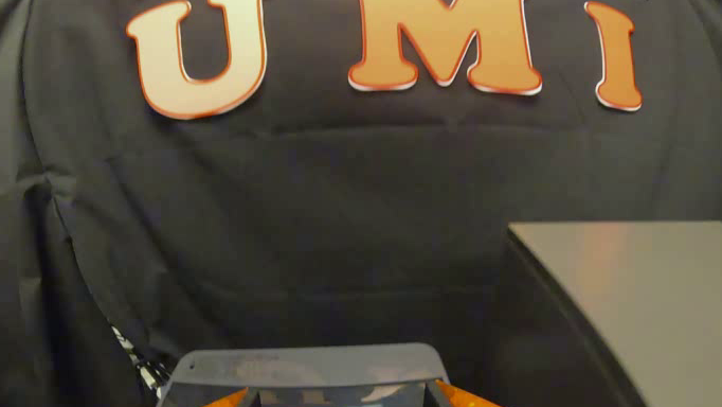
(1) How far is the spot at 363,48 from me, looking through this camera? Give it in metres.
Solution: about 0.524 metres
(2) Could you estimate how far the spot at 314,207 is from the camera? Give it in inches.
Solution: about 24.4 inches
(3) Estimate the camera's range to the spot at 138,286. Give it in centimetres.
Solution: about 65.8 centimetres
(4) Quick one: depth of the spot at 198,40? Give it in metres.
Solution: about 0.499 metres
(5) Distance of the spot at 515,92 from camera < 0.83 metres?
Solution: yes
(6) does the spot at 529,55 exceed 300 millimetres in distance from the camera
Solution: yes
